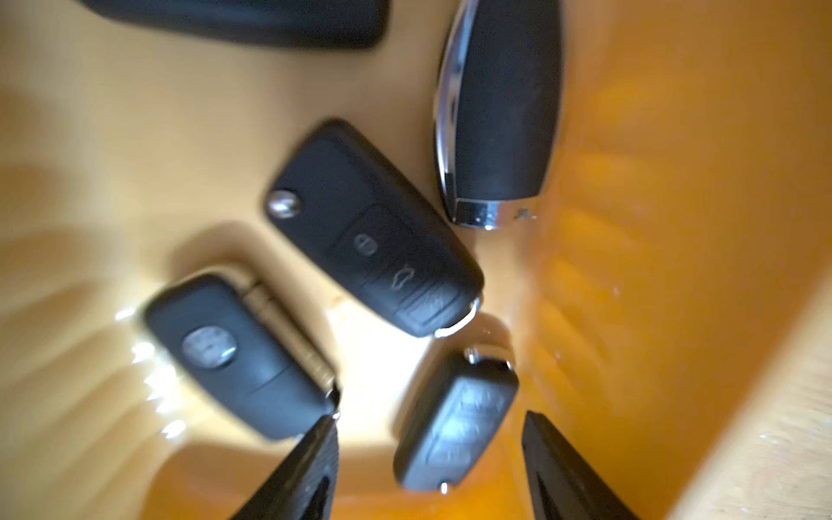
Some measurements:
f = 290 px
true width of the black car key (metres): 0.036
